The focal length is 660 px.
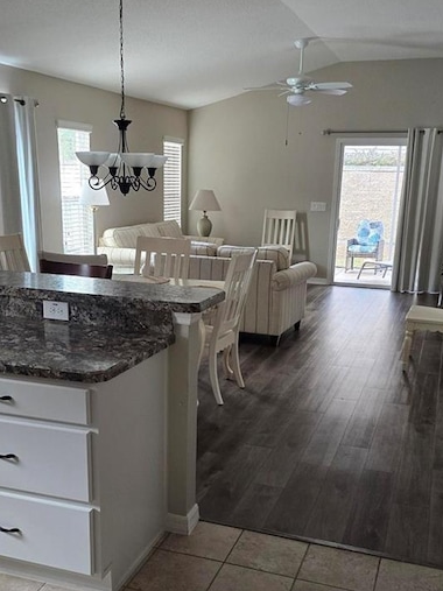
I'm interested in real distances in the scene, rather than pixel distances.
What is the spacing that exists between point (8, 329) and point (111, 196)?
5855 mm

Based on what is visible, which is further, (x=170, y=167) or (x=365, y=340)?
(x=170, y=167)

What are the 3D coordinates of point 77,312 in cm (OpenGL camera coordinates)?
(-58, -7, -267)

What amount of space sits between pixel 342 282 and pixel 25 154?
5.00 metres

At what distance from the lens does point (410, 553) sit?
2.63 metres

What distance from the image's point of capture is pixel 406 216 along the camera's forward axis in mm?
9153

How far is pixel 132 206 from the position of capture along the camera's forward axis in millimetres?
8810

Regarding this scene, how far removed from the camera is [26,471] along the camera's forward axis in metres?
2.18

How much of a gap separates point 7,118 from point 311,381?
11.9 ft

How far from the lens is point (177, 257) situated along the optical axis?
4.88 meters

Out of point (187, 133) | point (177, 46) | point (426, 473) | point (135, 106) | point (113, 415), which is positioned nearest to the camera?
point (113, 415)

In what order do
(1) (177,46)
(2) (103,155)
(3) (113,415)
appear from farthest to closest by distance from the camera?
(1) (177,46) → (2) (103,155) → (3) (113,415)

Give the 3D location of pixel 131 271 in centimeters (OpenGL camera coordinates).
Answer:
(-94, 24, -697)

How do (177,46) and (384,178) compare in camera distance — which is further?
(384,178)

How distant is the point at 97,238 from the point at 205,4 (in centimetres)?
305

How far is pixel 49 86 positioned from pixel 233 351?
3819 millimetres

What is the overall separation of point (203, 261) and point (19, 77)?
2.67 m

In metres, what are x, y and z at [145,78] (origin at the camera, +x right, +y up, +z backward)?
(-0.88, 2.47, -7.96)

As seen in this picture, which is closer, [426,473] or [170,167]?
[426,473]

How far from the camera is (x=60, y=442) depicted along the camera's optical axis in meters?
2.11

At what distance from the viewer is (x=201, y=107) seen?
405 inches

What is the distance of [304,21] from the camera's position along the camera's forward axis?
6819 millimetres

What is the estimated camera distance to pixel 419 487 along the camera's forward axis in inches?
126
